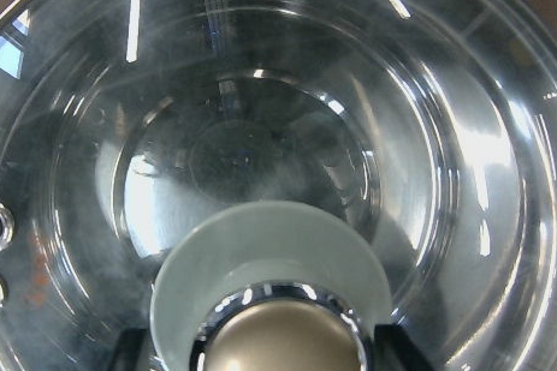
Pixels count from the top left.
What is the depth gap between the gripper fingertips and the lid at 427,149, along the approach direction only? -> 3.4 in
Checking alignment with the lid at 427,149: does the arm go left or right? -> Right
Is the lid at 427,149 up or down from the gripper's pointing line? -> Up
